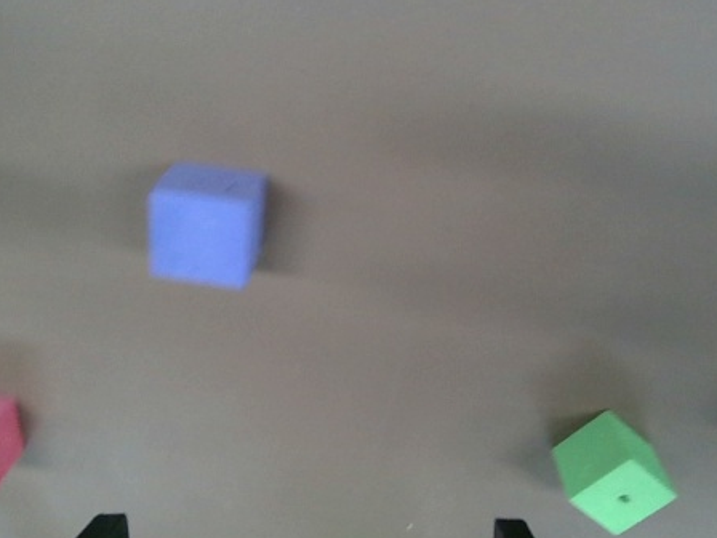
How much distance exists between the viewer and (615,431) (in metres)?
0.491

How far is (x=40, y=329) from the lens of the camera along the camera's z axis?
1.649ft

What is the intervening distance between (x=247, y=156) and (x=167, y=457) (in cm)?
29.5

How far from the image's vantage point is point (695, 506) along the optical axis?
553 mm

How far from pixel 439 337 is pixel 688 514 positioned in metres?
0.306

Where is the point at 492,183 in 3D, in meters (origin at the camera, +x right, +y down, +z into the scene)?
(0.093, -0.059, 0.434)

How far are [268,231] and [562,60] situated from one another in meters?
0.229

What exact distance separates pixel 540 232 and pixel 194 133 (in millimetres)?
252

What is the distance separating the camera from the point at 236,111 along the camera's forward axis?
421 millimetres

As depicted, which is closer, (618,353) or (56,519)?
(618,353)

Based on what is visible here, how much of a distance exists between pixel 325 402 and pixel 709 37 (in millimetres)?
379

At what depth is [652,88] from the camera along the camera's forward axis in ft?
1.321

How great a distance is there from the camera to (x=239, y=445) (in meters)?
0.546

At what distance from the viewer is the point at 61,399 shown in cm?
53.3

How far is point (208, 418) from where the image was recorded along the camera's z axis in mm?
535

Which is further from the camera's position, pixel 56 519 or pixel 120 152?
pixel 56 519

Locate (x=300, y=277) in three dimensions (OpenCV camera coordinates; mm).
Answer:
(-44, 7, 472)

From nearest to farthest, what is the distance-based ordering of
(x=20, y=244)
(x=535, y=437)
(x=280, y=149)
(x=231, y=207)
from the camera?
(x=231, y=207), (x=280, y=149), (x=20, y=244), (x=535, y=437)

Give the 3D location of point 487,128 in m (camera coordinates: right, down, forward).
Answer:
(0.086, -0.093, 0.419)

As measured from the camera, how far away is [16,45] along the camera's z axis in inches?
16.09

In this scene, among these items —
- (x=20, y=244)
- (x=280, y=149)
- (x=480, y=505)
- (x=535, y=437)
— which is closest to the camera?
(x=280, y=149)

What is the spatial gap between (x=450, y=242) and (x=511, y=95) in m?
0.109

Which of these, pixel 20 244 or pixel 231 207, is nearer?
pixel 231 207
